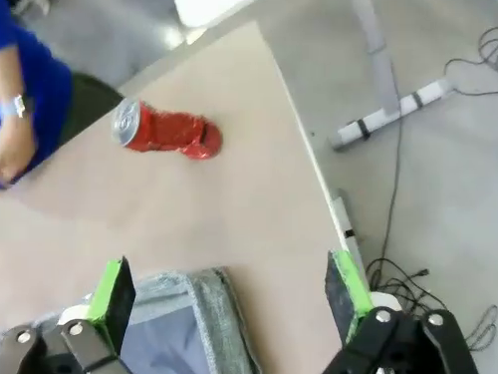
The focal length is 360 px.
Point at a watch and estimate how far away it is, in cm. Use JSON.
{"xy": [20, 106], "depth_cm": 53.5}
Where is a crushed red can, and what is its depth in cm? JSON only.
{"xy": [143, 128], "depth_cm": 34.5}
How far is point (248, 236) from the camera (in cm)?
38.0
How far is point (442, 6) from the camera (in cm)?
110.6
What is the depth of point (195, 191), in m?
0.432
